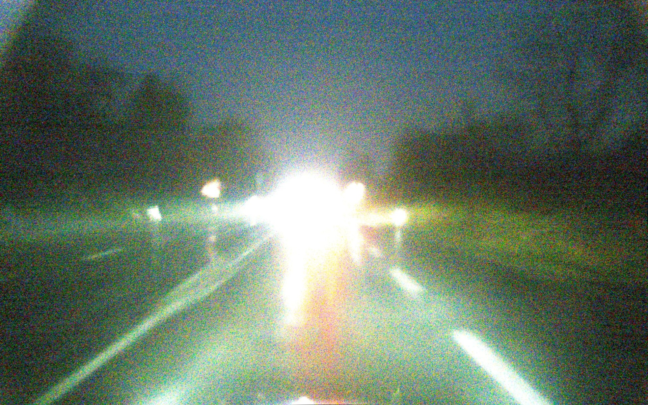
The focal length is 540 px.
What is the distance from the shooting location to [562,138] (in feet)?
86.3

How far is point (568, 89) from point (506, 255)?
462 inches

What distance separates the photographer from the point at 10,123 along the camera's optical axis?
2589cm

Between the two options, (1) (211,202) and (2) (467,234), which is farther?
(1) (211,202)

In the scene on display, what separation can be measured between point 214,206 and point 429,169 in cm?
2210

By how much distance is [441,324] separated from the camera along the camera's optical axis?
264 inches

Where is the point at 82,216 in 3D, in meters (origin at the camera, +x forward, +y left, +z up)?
(29.58, 13.38, -0.91)

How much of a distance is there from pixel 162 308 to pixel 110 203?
31.2m

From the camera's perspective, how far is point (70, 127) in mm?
34017

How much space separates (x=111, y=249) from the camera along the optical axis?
631 inches

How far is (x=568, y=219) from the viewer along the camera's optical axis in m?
22.1

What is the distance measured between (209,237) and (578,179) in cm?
3784

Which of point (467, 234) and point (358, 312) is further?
point (467, 234)

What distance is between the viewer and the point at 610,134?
20079mm

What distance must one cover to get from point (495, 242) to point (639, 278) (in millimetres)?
10304

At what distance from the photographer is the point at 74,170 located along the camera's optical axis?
34.6 m

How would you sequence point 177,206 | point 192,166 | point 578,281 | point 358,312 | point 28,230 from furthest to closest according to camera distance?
point 192,166
point 177,206
point 28,230
point 578,281
point 358,312

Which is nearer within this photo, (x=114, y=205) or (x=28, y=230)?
(x=28, y=230)

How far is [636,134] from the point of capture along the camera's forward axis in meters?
18.3

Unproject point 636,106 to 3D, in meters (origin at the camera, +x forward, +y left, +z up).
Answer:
(18.10, -10.21, 2.93)

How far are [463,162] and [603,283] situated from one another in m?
24.3

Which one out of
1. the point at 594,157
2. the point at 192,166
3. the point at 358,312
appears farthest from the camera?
the point at 192,166

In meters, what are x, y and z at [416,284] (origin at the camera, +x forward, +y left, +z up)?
(10.08, -1.62, -1.49)
